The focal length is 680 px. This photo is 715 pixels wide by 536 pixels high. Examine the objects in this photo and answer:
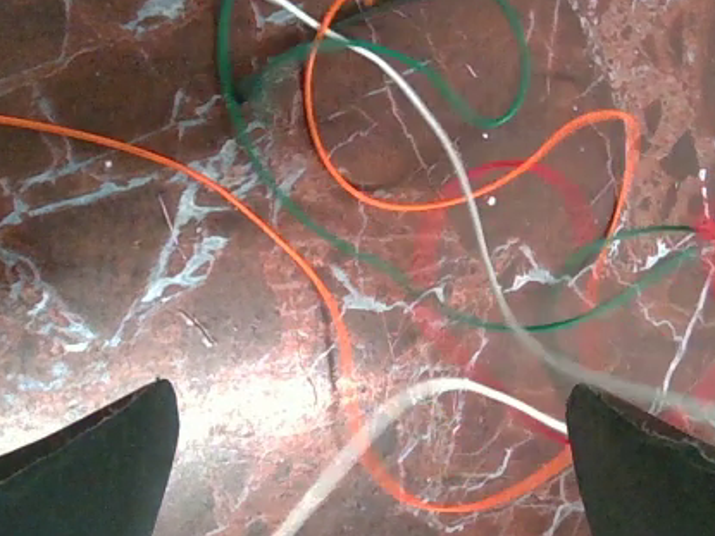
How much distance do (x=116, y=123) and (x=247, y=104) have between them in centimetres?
3.7

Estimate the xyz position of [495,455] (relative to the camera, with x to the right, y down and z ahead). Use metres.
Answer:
(0.060, 0.082, 0.287)

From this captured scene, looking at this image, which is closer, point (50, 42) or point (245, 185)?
point (50, 42)

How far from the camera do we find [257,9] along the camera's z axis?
19.4 cm

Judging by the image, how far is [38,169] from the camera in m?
0.171

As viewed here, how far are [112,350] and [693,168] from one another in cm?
27.6

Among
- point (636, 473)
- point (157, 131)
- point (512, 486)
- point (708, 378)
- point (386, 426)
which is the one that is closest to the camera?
point (636, 473)

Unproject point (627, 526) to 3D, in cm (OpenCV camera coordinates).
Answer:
(4.7, 4.4, 11.2)

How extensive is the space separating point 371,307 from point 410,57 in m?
0.084

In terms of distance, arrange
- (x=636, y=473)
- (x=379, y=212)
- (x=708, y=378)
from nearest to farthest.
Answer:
(x=636, y=473) → (x=379, y=212) → (x=708, y=378)

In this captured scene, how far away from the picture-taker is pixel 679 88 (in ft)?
1.001

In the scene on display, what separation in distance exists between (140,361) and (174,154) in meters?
0.060

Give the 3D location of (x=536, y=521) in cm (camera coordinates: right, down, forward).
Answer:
(8.6, 12.1, 31.3)

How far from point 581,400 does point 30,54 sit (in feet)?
0.496

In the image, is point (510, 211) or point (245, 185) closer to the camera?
point (245, 185)

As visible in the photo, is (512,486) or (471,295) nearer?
(471,295)

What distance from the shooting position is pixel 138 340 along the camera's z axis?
193 millimetres

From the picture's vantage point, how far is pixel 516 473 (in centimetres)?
29.7

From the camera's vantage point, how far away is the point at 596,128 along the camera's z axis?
281mm

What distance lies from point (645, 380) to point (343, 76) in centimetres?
22.9

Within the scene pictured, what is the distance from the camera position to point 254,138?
20.1 centimetres

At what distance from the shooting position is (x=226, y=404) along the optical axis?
0.696ft

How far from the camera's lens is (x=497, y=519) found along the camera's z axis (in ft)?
0.973
